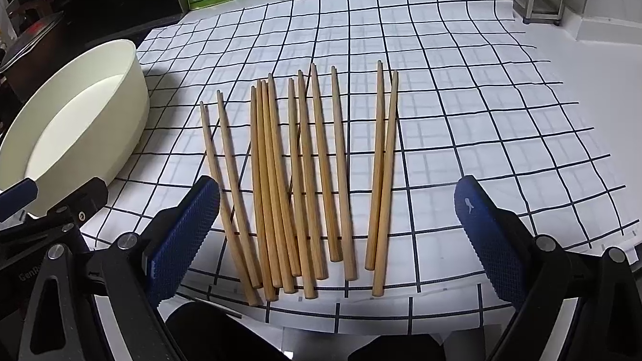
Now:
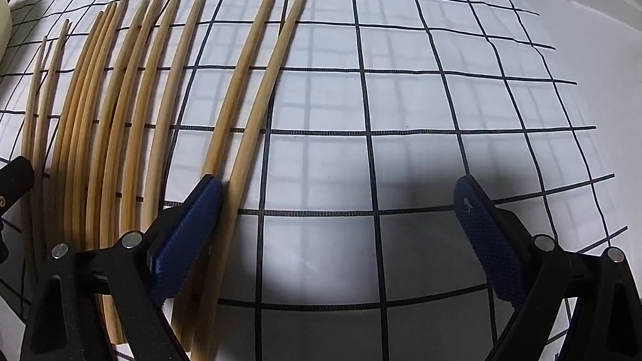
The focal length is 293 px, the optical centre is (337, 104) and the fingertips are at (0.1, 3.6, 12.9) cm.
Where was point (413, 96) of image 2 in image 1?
[474, 125]
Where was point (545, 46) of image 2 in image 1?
[555, 83]
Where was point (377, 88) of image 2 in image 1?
[455, 124]
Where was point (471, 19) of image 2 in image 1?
[503, 75]
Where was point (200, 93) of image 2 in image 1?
[356, 134]
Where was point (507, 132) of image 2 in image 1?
[530, 138]
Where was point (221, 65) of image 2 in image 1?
[365, 119]
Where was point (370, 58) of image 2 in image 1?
[448, 108]
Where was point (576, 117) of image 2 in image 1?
[578, 123]
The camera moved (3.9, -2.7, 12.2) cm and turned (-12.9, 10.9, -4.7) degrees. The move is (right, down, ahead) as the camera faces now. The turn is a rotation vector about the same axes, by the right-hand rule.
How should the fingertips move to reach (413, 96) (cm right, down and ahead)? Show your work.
Same point in image 1: (474, 125)
Lens distortion: too large to triangulate
Depth by eye ≈ 15.0 cm
Right of the camera = (x - centre x) · depth / focal length = (413 - 337) · 15.0 / 293 = 3.9 cm
Down from the camera = (y - centre y) · depth / focal length = (96 - 104) · 15.0 / 293 = -0.4 cm
From the fingertips = (right, down, depth) - fingertips = (3.9, -0.4, 15.0) - (0.1, 3.6, 12.9) = (3.8, -4.0, 2.1) cm
Between the fingers? no
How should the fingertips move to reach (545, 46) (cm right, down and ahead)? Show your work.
Same point in image 1: (555, 83)
Lens distortion: too large to triangulate
Depth by eye ≈ 18.8 cm
Right of the camera ≈ 16.6 cm
Down from the camera ≈ -4.6 cm
From the fingertips = (right, down, depth) - fingertips = (16.6, -4.6, 18.8) - (0.1, 3.6, 12.9) = (16.5, -8.2, 5.9) cm
Between the fingers? no
